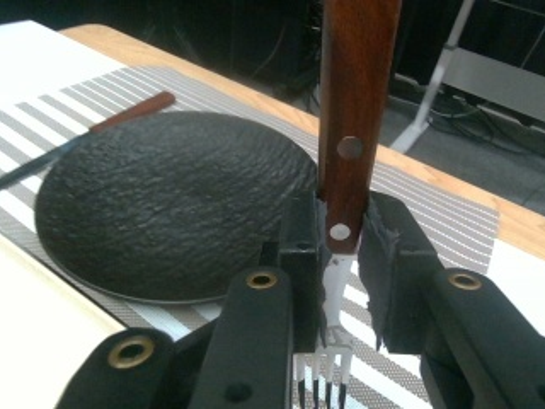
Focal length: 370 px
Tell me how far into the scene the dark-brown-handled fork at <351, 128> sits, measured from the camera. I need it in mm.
About 74 mm
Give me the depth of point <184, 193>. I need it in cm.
About 30.1 cm
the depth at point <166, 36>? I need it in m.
About 1.502 m
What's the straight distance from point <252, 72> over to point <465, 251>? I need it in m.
About 1.435 m
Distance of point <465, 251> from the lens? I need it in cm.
About 29.4 cm
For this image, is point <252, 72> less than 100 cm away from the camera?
No
